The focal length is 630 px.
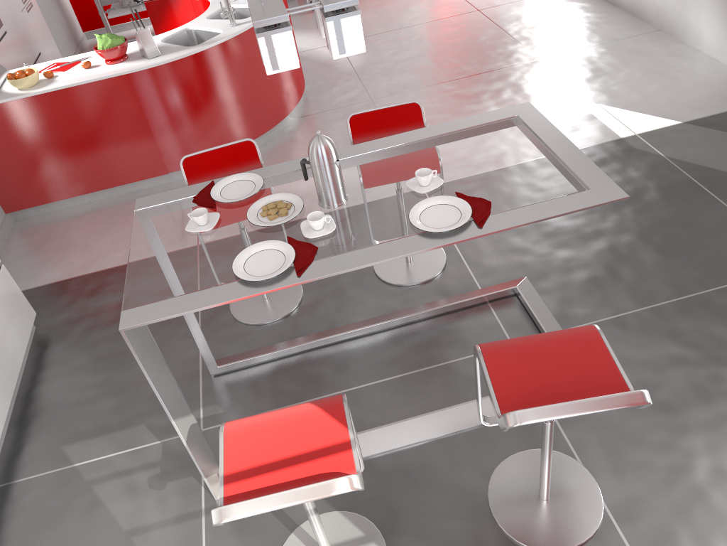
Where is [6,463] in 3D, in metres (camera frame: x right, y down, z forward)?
(-1.65, 0.88, 2.91)

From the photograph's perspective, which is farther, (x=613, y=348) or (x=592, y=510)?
(x=613, y=348)

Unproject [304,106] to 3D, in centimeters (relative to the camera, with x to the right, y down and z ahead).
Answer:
(-51, -143, 541)

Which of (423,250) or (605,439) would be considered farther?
(605,439)

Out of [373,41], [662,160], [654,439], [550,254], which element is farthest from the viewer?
[373,41]

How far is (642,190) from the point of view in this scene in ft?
12.3

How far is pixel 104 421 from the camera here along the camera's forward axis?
3.02m

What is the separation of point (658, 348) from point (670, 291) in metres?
0.39

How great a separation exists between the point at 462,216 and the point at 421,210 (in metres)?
0.15

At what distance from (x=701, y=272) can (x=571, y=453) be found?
130 centimetres

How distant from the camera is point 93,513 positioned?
2.63 metres

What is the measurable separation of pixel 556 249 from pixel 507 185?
1.36 m

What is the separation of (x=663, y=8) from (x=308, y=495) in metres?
5.42

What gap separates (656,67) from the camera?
4.95 meters

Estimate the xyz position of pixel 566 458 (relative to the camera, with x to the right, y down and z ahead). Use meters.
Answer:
(0.80, 0.73, 2.48)

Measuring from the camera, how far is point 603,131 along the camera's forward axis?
433 cm

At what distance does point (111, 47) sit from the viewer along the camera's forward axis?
13.8 ft

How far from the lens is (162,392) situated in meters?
2.19

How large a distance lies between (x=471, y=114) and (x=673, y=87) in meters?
1.48

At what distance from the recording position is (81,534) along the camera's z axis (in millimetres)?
2567

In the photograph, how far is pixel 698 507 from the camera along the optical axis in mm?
2262

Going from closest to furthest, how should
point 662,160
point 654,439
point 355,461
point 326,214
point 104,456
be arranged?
point 355,461 → point 326,214 → point 654,439 → point 104,456 → point 662,160

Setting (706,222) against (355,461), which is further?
(706,222)
